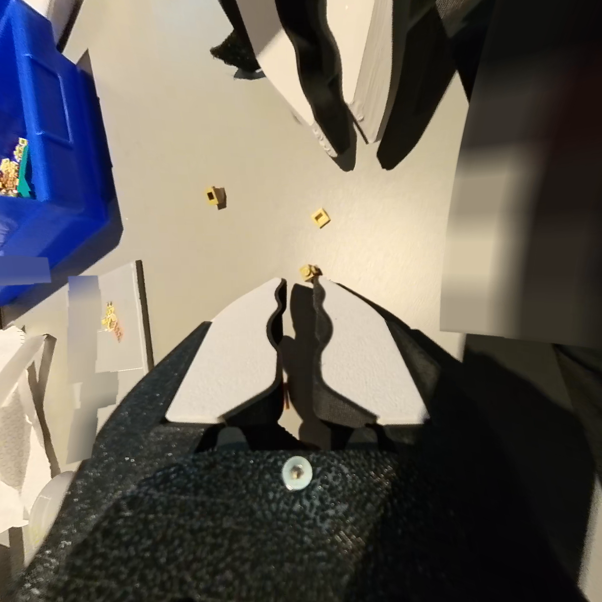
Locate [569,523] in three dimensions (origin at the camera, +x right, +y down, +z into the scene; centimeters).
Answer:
(10.6, 8.7, 9.9)

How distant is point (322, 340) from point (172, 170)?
0.195 meters

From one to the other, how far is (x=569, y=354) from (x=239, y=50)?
233mm

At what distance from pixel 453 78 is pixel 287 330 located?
0.496 feet

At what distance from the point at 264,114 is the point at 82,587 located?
209 millimetres

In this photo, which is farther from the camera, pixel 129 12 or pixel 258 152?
pixel 129 12

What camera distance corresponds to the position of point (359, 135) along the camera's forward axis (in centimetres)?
13.8

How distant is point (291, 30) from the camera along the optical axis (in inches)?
3.99

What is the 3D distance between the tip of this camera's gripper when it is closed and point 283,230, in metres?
0.039

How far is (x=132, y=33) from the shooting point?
23.0 cm

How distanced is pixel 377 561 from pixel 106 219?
310 mm

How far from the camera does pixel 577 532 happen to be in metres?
0.098

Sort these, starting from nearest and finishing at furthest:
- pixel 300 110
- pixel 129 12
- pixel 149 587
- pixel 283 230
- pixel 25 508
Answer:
pixel 149 587, pixel 300 110, pixel 283 230, pixel 129 12, pixel 25 508

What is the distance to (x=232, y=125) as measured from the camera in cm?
17.7

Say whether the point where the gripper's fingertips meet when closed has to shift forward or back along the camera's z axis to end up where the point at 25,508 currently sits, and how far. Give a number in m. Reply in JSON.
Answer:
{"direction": "forward", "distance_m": 0.145}

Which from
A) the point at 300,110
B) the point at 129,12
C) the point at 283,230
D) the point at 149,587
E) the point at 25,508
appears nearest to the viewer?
the point at 149,587

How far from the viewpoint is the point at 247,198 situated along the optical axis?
171mm

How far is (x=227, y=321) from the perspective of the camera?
9.5cm

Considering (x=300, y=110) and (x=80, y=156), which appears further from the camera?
(x=80, y=156)

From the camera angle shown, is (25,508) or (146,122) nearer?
(146,122)

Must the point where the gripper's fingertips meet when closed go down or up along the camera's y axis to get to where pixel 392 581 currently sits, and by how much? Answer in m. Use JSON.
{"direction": "down", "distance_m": 0.052}

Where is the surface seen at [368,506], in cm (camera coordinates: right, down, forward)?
(1.2, 3.6, 4.5)

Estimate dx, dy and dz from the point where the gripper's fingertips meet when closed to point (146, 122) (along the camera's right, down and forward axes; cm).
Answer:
(-13.3, -14.5, 7.7)

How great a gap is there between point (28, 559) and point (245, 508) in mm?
514

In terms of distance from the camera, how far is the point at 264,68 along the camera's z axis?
4.57 inches

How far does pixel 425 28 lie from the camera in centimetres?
12.4

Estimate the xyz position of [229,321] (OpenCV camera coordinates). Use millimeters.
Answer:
(-27, 8, 94)
